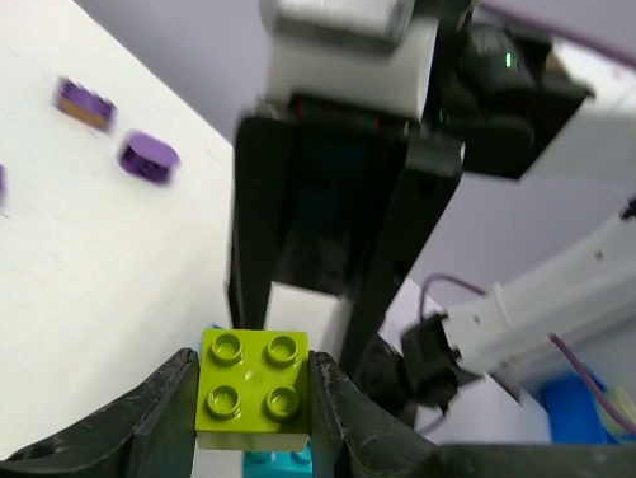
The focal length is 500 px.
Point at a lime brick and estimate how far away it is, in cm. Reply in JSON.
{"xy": [251, 390], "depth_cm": 14.0}
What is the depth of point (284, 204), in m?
0.197
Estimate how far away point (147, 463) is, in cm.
8.3
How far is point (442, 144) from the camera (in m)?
0.177
